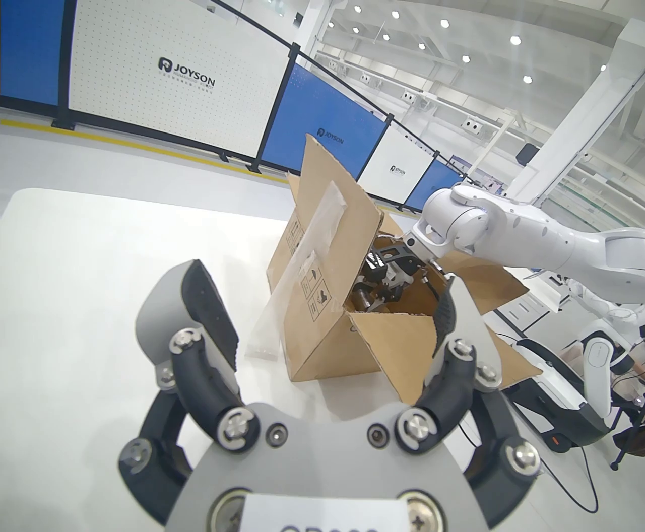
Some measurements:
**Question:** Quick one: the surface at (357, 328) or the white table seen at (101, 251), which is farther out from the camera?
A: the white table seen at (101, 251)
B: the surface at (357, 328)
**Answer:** A

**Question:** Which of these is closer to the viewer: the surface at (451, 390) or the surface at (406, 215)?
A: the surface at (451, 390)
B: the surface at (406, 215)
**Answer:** A

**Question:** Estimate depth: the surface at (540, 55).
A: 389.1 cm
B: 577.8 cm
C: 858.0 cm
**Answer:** A

